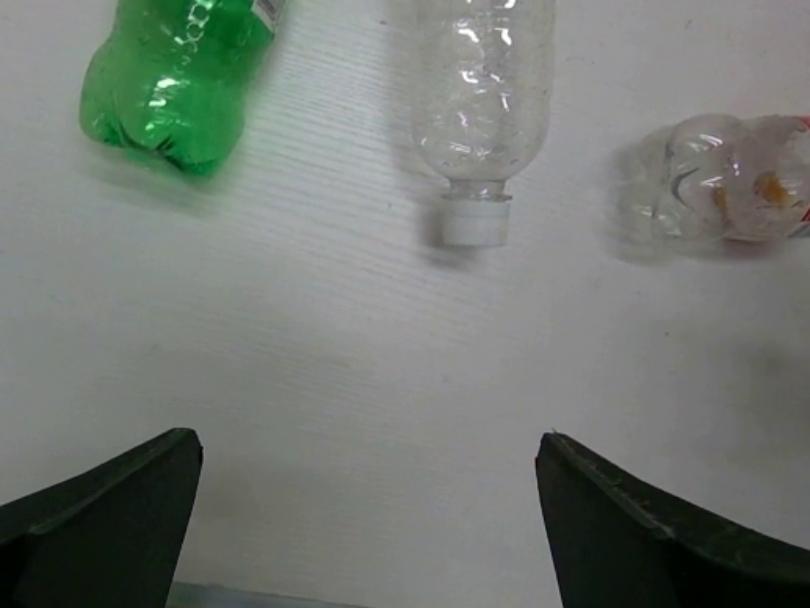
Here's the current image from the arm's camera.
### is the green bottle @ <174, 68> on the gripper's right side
Nope.

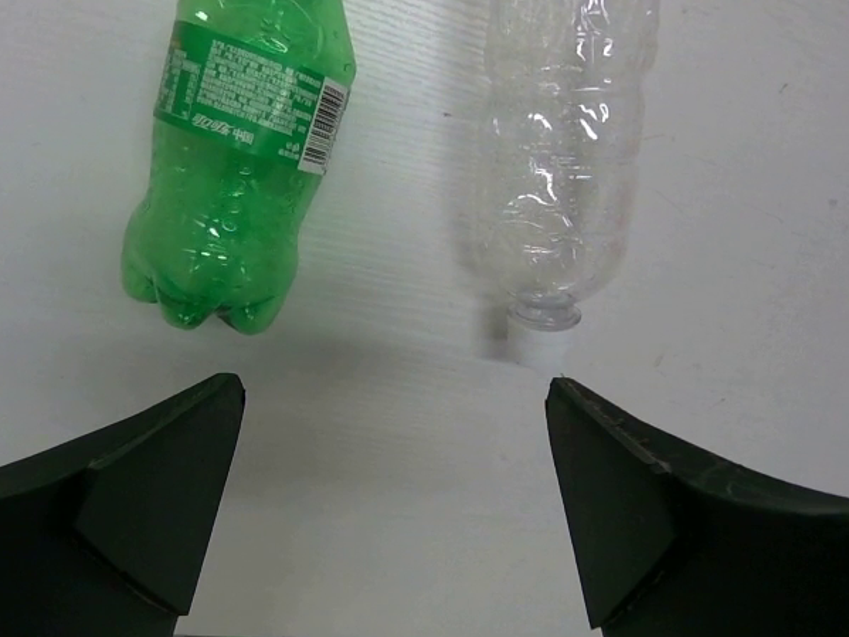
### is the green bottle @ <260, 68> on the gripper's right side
Nope.

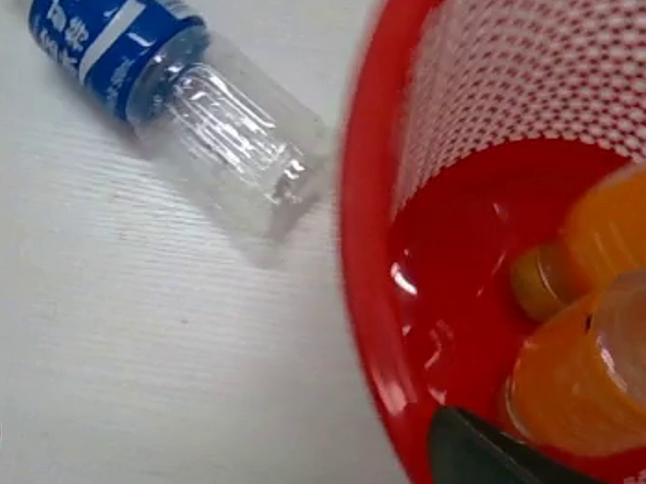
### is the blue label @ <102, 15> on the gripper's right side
Nope.

